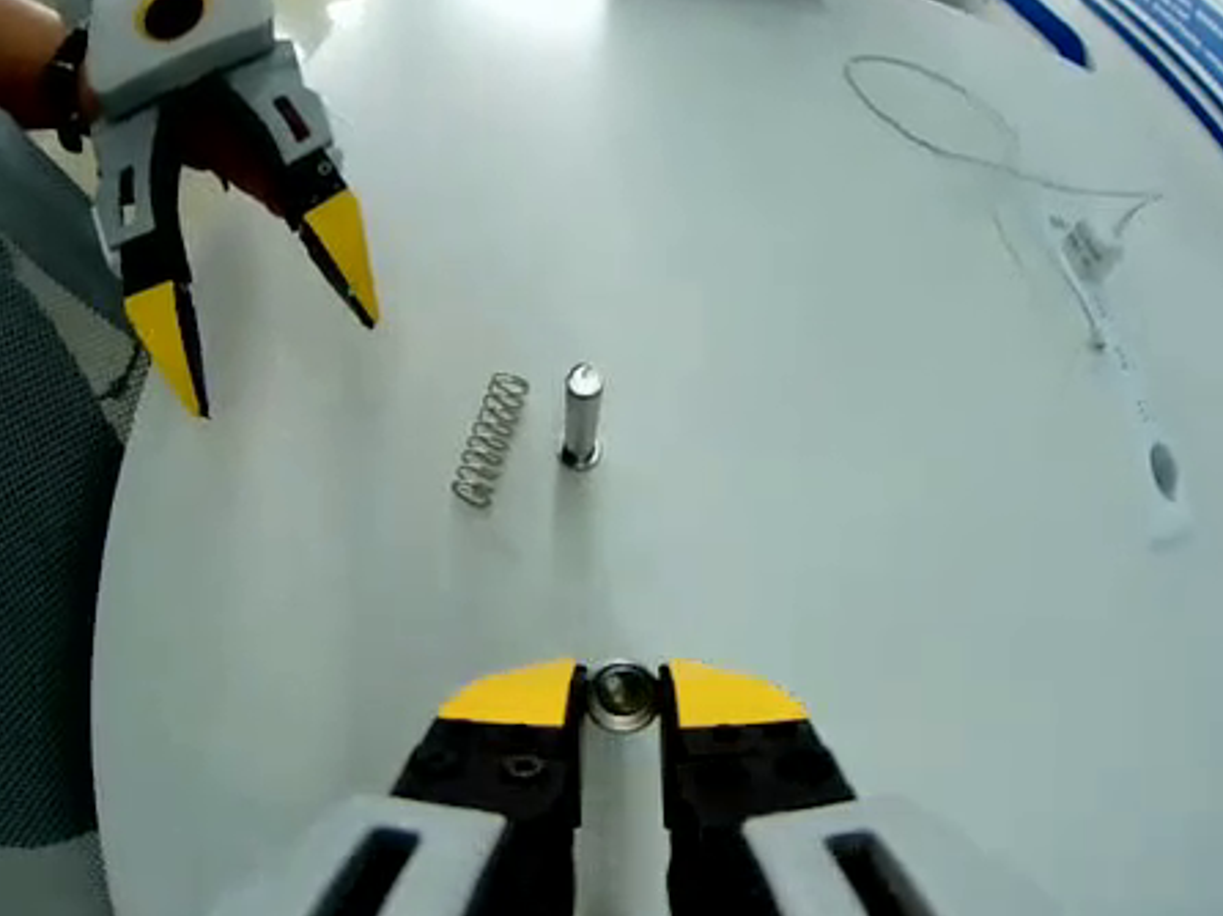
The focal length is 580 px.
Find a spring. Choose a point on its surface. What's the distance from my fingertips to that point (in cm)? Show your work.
Where the fingertips would meet: at (641, 655), depth ~ 12.5 cm
Spring: at (500, 407), depth ~ 22.7 cm
Forward = object depth - fingertip depth = 22.7 - 12.5 = 10.2 cm
Right of the fingertips ~ -5.3 cm
Down from the fingertips ~ -5.6 cm
Distance = sqrt(forward**2 + right**2 + down**2) = sqrt(10.2**2 + (-5.3)**2 + (-5.6)**2) = 12.8 cm
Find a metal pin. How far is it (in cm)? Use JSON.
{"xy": [579, 448], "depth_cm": 20.8}
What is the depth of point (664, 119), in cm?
33.7
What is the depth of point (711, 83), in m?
0.37
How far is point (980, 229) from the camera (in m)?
0.33
